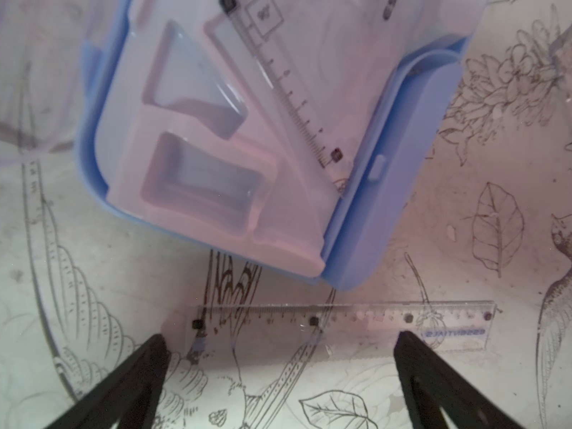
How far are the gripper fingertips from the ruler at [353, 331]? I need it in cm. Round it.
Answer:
4cm.
